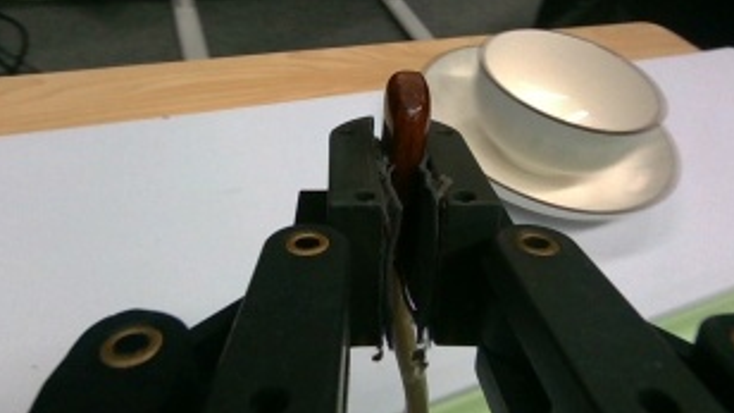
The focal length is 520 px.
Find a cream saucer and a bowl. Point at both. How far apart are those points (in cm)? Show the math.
Cream saucer: pixel (608, 192), depth ≈ 33.1 cm
Bowl: pixel (568, 103), depth ≈ 36.6 cm
Gap in the image plane ≈ 6.1 cm
Depth gap = 36.6 - 33.1 = 3.5 cm
Distance = √(gap in the image plane² + depth gap²) = √(6.1² + 3.5²) = 7.0 cm
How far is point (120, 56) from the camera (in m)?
1.486
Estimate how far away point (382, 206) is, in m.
0.080
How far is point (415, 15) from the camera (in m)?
1.847
